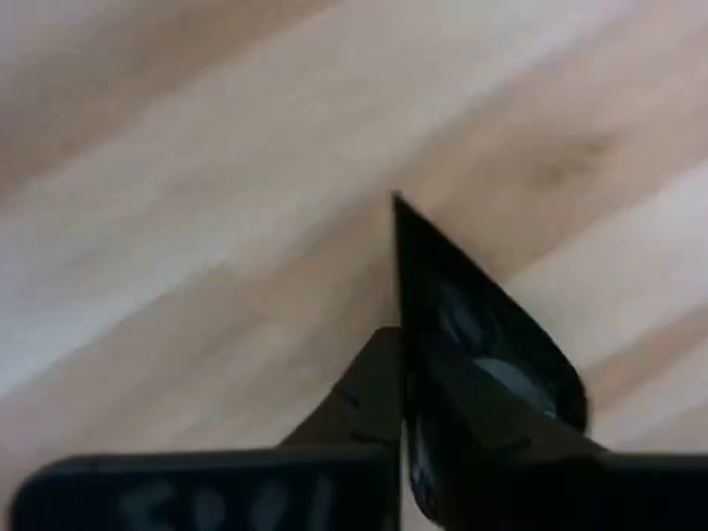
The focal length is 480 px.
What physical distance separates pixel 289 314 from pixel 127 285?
0.109 ft

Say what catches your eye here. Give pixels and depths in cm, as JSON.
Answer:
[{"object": "dark glossy teardrop plate", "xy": [486, 339], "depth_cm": 11.0}]

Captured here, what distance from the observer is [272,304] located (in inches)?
4.11

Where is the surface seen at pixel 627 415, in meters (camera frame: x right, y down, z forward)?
(0.093, 0.051, 0.157)

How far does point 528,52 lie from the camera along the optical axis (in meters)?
0.085

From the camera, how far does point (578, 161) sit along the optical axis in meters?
0.099

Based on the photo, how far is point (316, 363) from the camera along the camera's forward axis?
11.6cm

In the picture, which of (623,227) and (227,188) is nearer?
(227,188)

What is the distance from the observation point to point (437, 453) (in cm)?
8.5

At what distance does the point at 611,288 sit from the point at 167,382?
4.43 inches

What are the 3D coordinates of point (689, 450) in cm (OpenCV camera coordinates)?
(13.1, 7.2, 17.9)

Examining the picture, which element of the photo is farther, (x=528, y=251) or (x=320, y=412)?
(x=528, y=251)

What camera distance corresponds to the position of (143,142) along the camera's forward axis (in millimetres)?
81

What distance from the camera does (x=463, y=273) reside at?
0.106 metres

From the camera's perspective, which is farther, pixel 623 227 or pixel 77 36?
pixel 623 227

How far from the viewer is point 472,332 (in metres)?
0.109

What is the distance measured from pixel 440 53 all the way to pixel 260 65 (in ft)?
0.100

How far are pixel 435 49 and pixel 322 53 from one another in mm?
20
